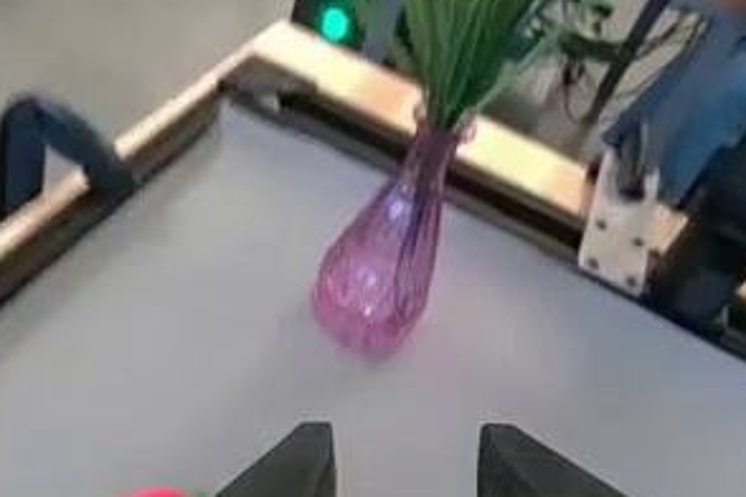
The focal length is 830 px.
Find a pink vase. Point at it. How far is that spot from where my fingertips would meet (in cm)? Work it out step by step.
Where the fingertips would meet: at (416, 468), depth ≈ 11.0 cm
Pink vase: at (386, 264), depth ≈ 47.3 cm
Forward = object depth − fingertip depth = 47.3 − 11.0 = 36.3 cm
Right of the fingertips ≈ 1.7 cm
Down from the fingertips ≈ -5.3 cm
Distance = √(forward² + right² + down²) = √(36.3² + 1.7² + (-5.3)²) = 36.7 cm
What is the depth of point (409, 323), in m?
0.500
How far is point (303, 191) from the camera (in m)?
0.585
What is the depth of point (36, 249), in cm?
46.8
